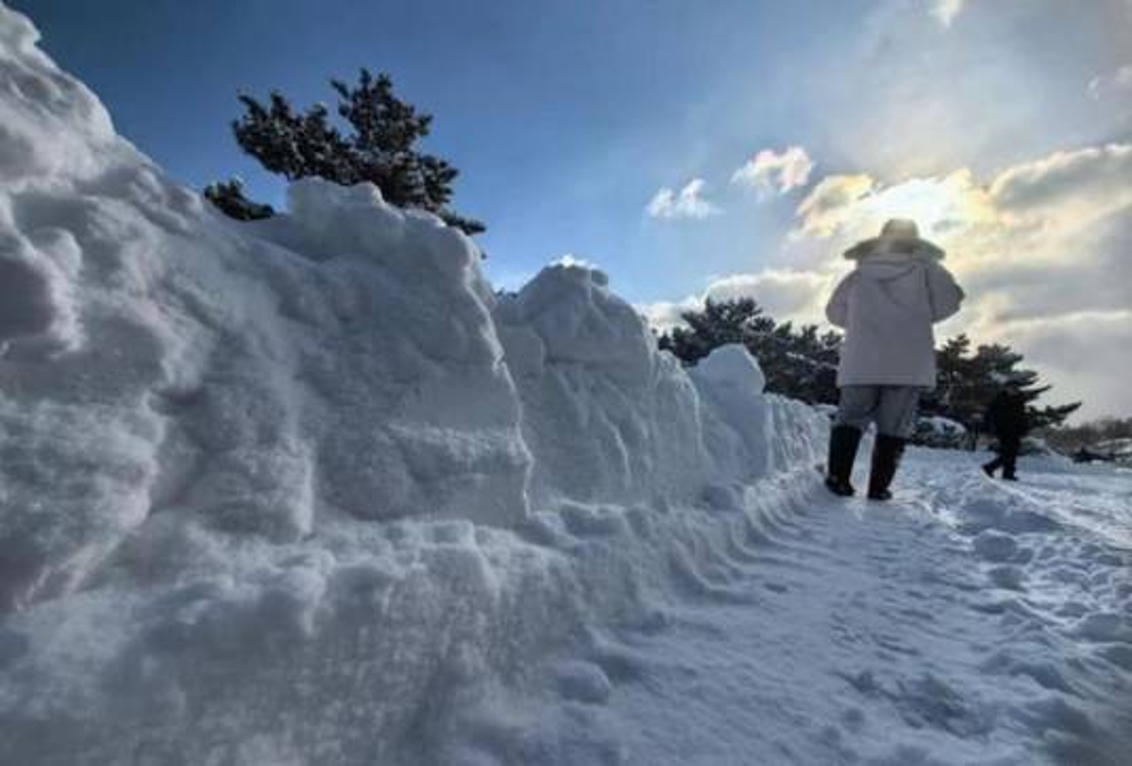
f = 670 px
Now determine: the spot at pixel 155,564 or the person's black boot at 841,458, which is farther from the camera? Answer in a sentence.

Of the spot at pixel 155,564 and the person's black boot at 841,458, the more distant from the viewpoint is the person's black boot at 841,458.

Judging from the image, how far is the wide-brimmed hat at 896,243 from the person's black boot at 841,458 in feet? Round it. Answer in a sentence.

The distance of the wide-brimmed hat at 896,243 from the person's black boot at 841,458 is about 5ft.

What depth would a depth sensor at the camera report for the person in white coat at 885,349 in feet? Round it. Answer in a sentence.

The depth of the person in white coat at 885,349 is 14ft.

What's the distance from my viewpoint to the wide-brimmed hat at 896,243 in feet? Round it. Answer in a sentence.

Looking through the camera, the wide-brimmed hat at 896,243 is about 14ft away.

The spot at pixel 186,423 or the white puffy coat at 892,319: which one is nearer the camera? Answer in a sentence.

When the spot at pixel 186,423 and the white puffy coat at 892,319 are compared by distance to the camera, the closer is the spot at pixel 186,423.

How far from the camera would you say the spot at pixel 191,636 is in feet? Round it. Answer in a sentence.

From where the picture was taken, the spot at pixel 191,636 is about 5ft away.

